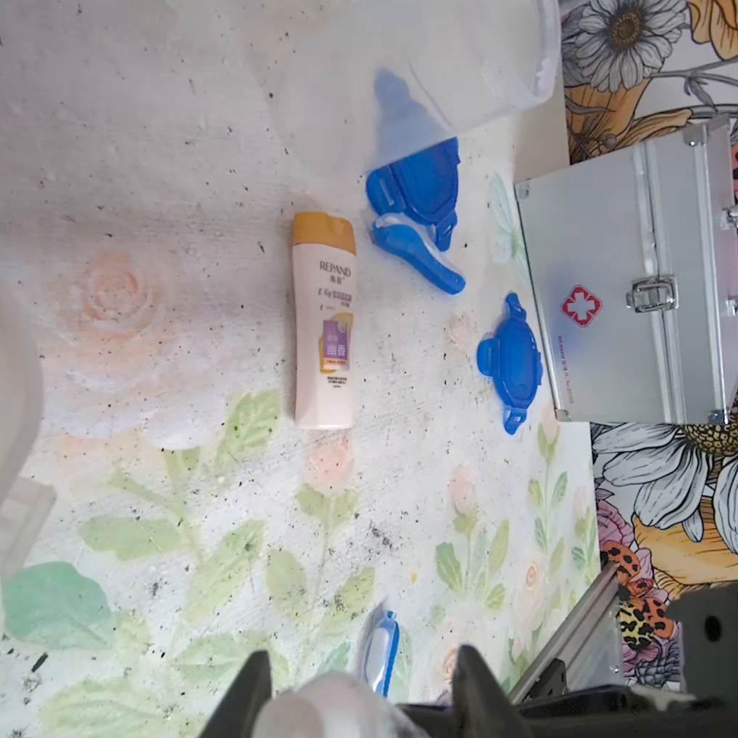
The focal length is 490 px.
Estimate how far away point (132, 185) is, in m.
0.230
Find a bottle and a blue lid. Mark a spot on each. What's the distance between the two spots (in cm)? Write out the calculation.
Bottle: at (322, 238), depth ≈ 28.5 cm
Blue lid: at (507, 356), depth ≈ 46.9 cm
Offset across the image ≈ 16.7 cm
Depth offset = 46.9 - 28.5 = 18.4 cm
Total distance = √(offset across the image² + depth offset²) = √(16.7² + 18.4²) = 24.8 cm
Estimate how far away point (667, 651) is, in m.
0.693
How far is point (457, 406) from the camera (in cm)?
42.3
